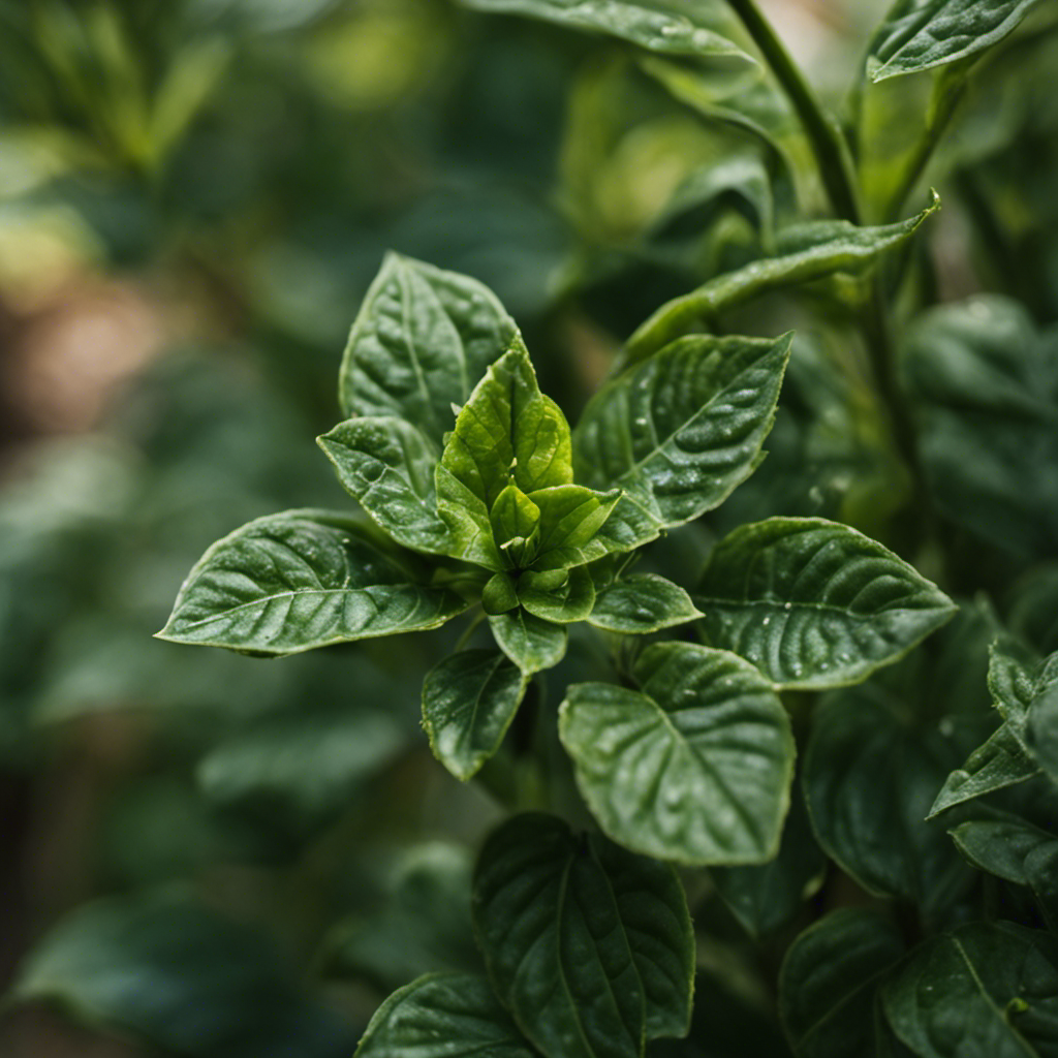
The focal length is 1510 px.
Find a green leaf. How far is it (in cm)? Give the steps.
Location: (772, 275)
Opposite edges: (619, 361), (939, 203)
Size in the image = sqrt((939 - 619)^2 + (361 - 203)^2) = 357 px
True size ≈ 6.2 cm
Distance = focal length * true size / size in the image = 1510 * 6.2 / 357 = 26.2 cm
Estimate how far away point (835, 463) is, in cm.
29.8
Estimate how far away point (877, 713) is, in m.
0.288
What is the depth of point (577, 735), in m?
0.226
